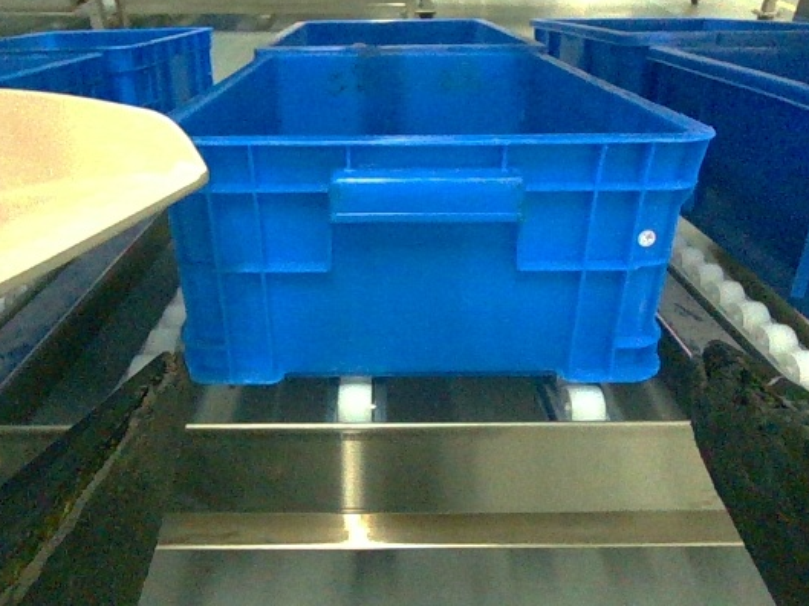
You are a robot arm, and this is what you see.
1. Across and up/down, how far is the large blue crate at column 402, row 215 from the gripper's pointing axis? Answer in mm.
2 mm to the right, 75 mm down
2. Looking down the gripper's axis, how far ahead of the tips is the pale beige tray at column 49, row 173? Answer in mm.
about 207 mm
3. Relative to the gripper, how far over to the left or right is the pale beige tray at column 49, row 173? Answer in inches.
7.0 in to the left
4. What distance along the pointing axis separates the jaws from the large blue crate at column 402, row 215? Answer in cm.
about 21.5 cm
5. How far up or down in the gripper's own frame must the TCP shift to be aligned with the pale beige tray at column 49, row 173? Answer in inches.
1.9 in down
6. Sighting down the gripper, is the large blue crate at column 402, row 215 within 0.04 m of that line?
no
